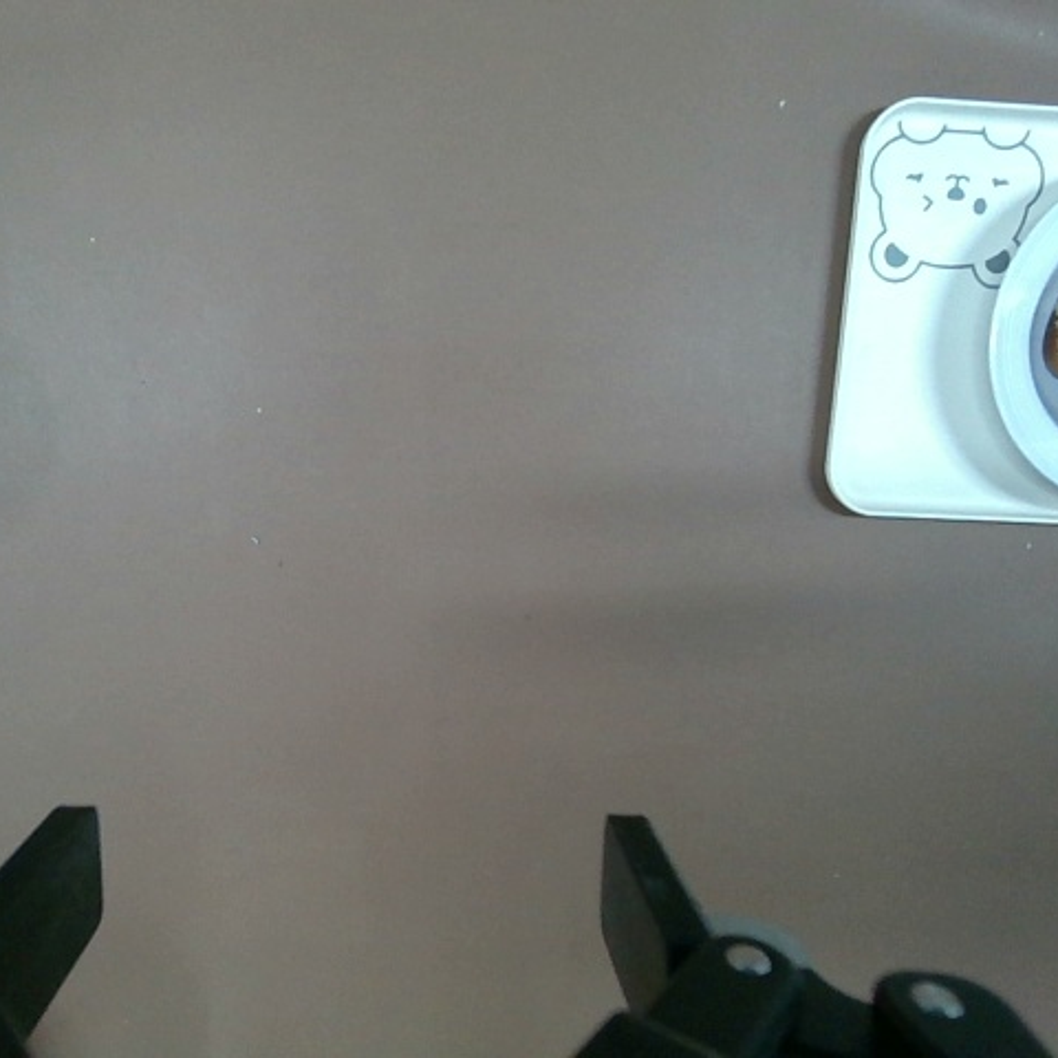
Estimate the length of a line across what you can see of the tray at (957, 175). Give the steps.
Physical size ≈ 27.1 cm
Edge pixels: (965, 519), (981, 101)
Size in the image = √((981 - 965)² + (519 - 101)²) = 418 px
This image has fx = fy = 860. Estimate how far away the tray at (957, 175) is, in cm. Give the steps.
Depth = focal length · physical size / size in the image = 860 · 27.1 / 418 = 55.8 cm
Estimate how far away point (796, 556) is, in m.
0.584
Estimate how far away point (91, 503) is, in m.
0.560
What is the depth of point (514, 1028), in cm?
62.1
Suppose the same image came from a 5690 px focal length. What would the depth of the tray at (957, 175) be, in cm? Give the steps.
Depth = focal length · physical size / size in the image = 5690 · 27.1 / 418 = 368.9 cm
